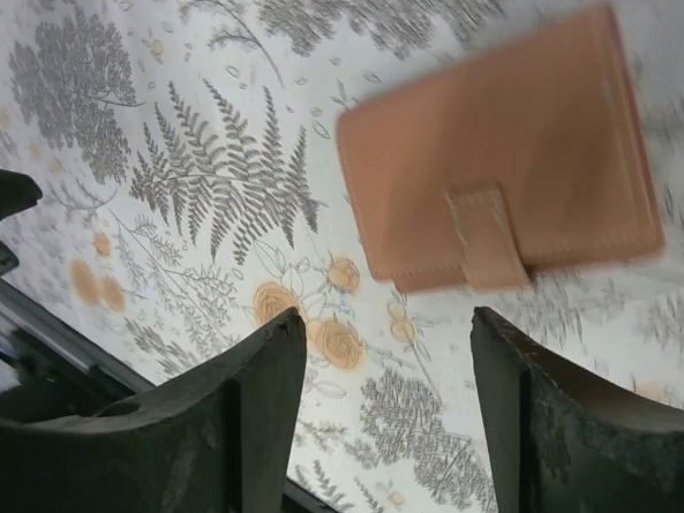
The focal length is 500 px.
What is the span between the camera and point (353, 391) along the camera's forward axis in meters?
0.262

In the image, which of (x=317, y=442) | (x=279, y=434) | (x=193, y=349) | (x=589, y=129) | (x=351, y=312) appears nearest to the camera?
(x=279, y=434)

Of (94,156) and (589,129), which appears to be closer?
(589,129)

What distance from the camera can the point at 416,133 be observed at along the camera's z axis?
17.2cm

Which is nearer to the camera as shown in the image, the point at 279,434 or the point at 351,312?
the point at 279,434

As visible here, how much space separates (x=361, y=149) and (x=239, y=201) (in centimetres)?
10.5

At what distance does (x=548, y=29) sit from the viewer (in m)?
0.140

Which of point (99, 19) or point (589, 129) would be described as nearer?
point (589, 129)

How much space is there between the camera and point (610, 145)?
0.452 feet

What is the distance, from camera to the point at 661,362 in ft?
0.535

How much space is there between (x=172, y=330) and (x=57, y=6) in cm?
21.5

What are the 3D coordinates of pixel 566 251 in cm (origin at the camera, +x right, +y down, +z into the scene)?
(7.2, -0.1, 15.3)

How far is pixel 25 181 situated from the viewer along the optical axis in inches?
10.00

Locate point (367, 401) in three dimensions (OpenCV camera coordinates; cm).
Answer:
(1.4, 7.5, 25.8)

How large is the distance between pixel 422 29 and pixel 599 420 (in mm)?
160

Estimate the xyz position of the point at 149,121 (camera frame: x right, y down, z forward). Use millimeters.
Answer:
(-111, -78, 300)

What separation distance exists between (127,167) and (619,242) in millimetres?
292

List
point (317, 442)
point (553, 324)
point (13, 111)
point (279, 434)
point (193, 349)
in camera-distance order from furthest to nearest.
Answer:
point (13, 111), point (193, 349), point (317, 442), point (553, 324), point (279, 434)

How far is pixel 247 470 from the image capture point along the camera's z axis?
0.306 feet

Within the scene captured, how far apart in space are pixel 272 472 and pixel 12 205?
0.215m

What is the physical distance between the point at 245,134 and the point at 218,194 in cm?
4.2

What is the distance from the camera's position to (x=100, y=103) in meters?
0.325

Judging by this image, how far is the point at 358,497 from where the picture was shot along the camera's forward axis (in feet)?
0.934
